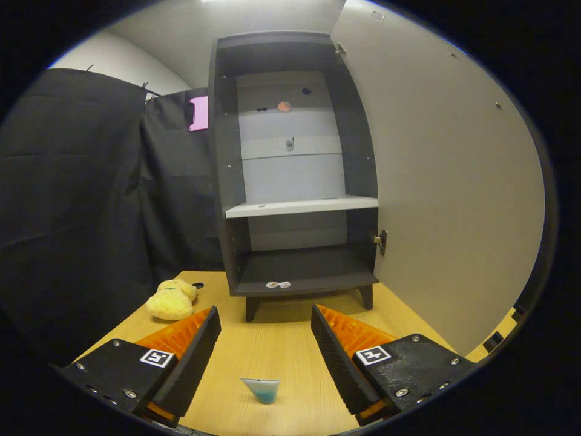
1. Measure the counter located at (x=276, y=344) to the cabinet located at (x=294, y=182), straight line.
53.9 centimetres
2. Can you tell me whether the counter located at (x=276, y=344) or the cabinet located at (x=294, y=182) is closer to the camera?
The counter
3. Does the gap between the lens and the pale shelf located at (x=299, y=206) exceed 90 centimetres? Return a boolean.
False
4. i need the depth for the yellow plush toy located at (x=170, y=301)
40.2 centimetres
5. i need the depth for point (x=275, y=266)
51.9 centimetres
